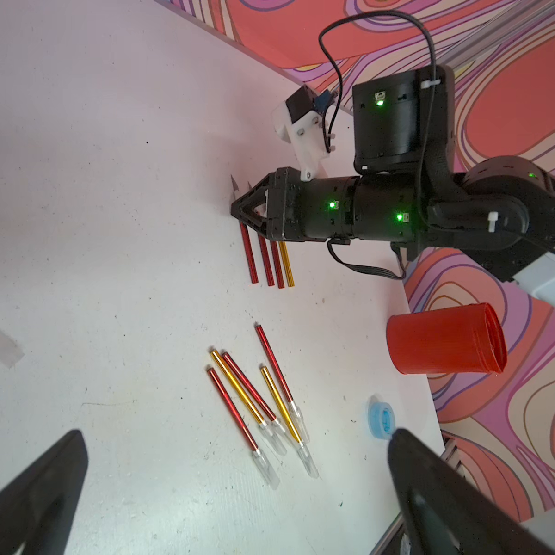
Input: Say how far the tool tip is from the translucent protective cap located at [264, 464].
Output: 26.7 cm
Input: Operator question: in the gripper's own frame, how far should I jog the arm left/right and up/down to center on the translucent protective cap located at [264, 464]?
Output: 2.9 cm right, 22.4 cm down
